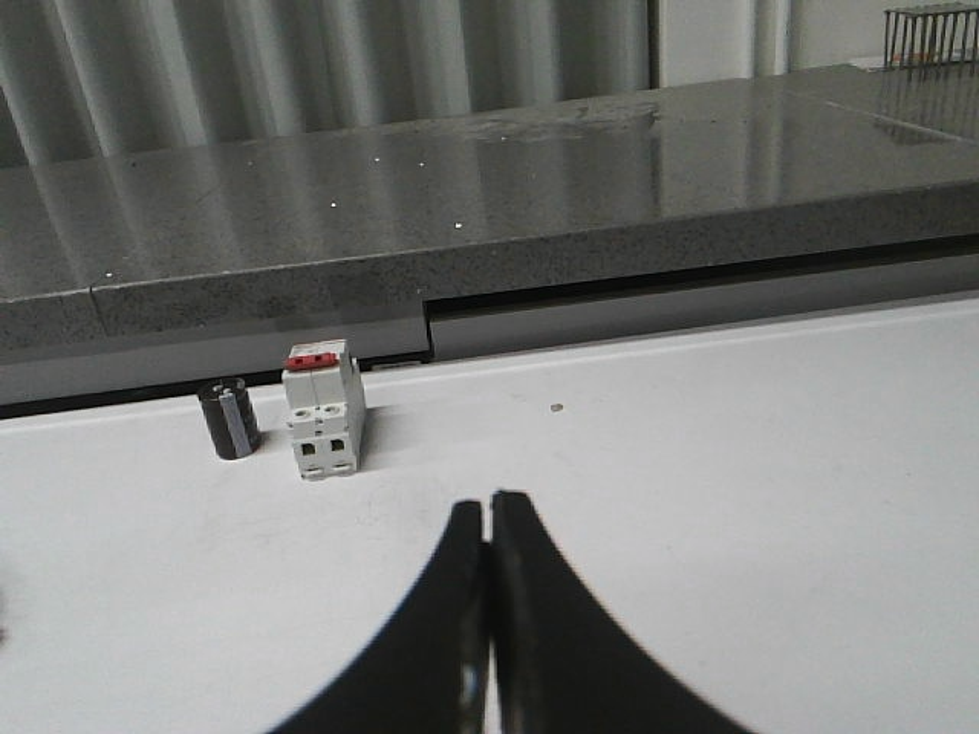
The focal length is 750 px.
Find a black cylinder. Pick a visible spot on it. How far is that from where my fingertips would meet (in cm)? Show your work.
Where the fingertips would meet: pixel (503, 556), depth ≈ 11.7 cm
Black cylinder: pixel (225, 404), depth ≈ 47.4 cm
Forward = object depth − fingertip depth = 47.4 − 11.7 = 35.7 cm
Right of the fingertips ≈ -16.5 cm
Down from the fingertips ≈ 0.3 cm
Total distance = √(forward² + right² + down²) = √(35.7² + (-16.5)² + 0.3²) = 39.3 cm
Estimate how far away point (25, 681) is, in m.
0.344
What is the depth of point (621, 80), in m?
1.080
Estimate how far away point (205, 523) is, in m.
0.433
